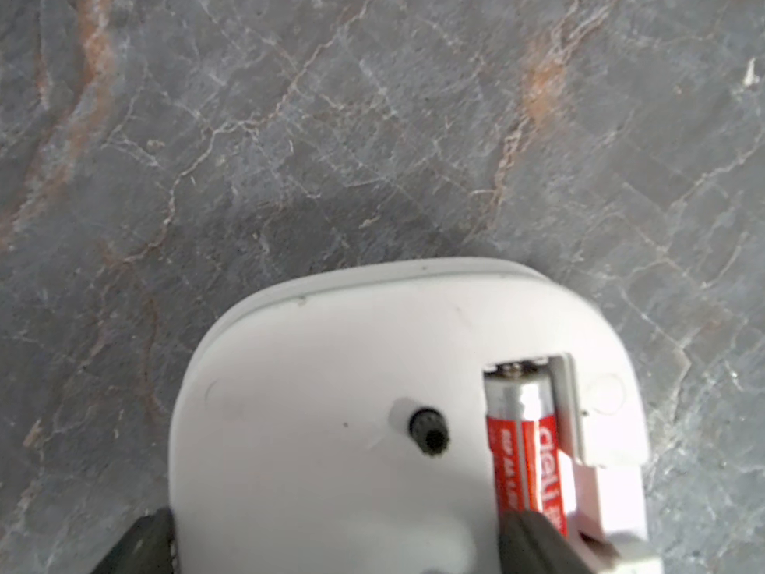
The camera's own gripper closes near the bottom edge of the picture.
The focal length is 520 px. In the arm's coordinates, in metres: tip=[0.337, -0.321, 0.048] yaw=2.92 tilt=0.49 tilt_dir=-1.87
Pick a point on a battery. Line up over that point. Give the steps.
Battery: at (517, 384)
Going straight down, the gripper lands at: (329, 548)
Error right in the picture ≈ 0.034 m
Error up in the picture ≈ 0.028 m
Picture right, in the arm's axes = (cos(yaw), sin(yaw)) = (cos(2.92), sin(2.92)) = (-0.976, 0.220)
Picture up, in the arm's axes = (-sin(yaw), cos(yaw)) = (-0.220, -0.976)
Move = error right × picture right + error up × picture up = 0.034 × (-0.976, 0.220) + 0.028 × (-0.220, -0.976) = (-0.039, -0.020) m
Target = tip + move = (0.337, -0.321) + (-0.039, -0.020) = (0.298, -0.341) m
Length of the move = √((-0.039)² + (-0.020)²) = 0.044 m
Lined up to begin with (within 0.02 m)? 0.044 ≥ 0.02, so no
